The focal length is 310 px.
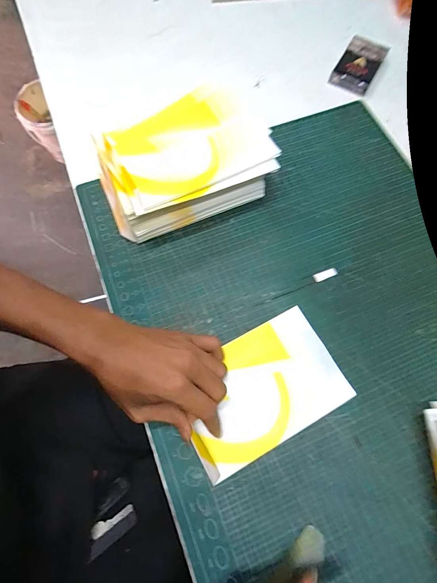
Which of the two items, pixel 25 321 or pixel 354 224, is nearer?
pixel 25 321

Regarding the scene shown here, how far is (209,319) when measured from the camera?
36.5 cm

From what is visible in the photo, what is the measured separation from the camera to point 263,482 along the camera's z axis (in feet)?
1.02

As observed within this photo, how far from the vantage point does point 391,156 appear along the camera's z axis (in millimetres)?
442

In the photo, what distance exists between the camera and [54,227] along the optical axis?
121.9cm

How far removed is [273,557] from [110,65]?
726 mm

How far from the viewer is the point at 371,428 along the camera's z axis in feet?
1.09

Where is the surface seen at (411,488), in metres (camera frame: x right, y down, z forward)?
(0.196, 0.200, 0.315)

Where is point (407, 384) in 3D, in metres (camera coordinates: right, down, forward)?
(0.212, 0.105, 0.347)

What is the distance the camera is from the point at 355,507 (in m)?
0.31

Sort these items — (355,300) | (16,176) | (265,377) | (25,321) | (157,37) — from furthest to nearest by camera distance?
1. (16,176)
2. (157,37)
3. (355,300)
4. (265,377)
5. (25,321)

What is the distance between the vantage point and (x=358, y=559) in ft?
0.96

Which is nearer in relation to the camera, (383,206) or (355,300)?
(355,300)

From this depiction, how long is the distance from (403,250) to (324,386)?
20.8 cm

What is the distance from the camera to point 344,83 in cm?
48.4

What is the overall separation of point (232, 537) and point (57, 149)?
1383 mm

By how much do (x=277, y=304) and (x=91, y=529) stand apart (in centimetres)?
34.4

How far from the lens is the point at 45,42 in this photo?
1.740 ft

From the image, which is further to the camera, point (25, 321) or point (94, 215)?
point (94, 215)

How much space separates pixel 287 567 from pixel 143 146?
46.3cm

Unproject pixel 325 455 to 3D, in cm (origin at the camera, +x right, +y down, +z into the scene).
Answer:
(11.0, 16.9, 32.0)

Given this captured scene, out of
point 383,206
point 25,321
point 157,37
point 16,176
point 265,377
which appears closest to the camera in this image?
point 25,321

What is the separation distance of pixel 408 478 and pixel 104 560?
13.57 inches
